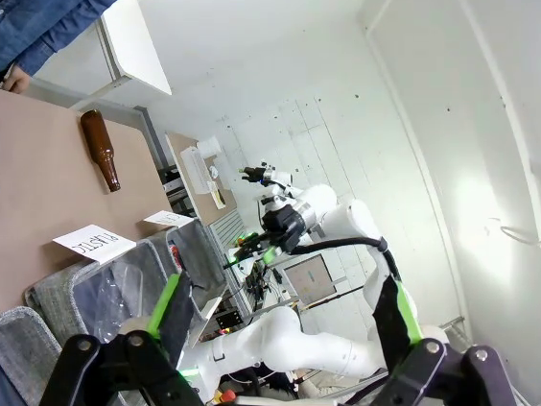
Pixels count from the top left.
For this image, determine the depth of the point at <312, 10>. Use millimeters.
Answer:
2890 millimeters
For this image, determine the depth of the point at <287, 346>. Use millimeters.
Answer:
845 millimeters
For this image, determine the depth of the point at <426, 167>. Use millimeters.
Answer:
3359 millimeters
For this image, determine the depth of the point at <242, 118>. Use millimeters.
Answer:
3544 millimeters
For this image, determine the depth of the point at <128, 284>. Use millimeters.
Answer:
643 millimeters
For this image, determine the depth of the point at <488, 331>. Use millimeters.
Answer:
3015 millimeters
